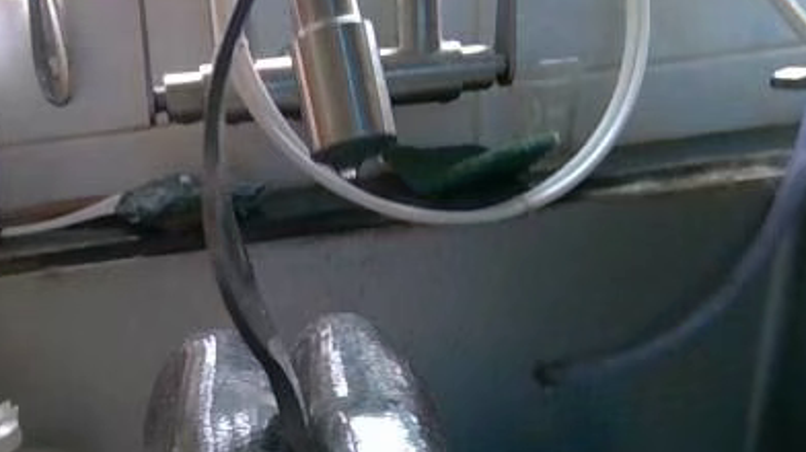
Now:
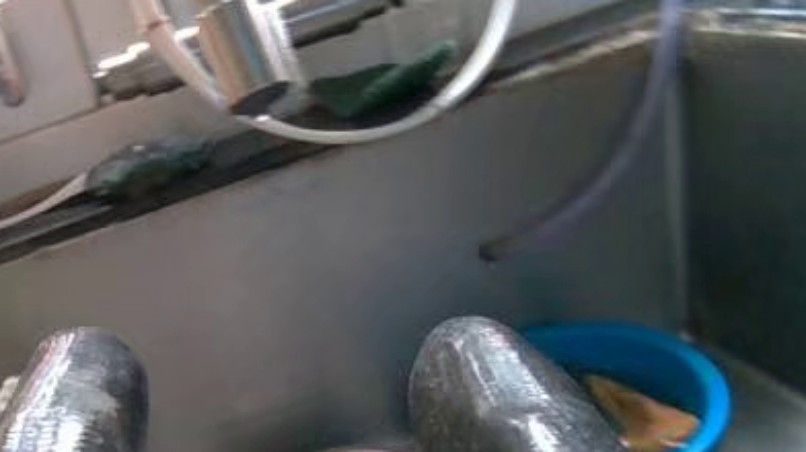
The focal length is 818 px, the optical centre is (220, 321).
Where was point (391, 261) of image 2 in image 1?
[437, 363]
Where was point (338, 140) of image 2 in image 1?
[409, 217]
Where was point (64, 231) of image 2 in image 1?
[82, 253]
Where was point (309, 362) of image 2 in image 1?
out of view
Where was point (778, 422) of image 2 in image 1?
out of view
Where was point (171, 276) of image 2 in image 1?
[190, 328]
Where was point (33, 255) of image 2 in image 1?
[41, 273]
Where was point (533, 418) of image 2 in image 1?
on the gripper
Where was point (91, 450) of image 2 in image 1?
on the gripper
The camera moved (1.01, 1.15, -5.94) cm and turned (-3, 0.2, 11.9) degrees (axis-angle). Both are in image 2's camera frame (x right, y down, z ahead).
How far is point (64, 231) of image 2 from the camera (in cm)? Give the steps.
In image 1: (82, 253)
Lens distortion: small
With the camera's turn undone = (82, 253) rotated by (3, -0.2, -11.9) degrees = (63, 240)
Shift in y = 240 − 231 = 9 px, too small to triangulate
Depth by eye ≈ 47.7 cm
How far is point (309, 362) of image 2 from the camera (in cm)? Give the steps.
In image 1: out of view, so can't triangulate
Depth by eye ≈ 52.3 cm
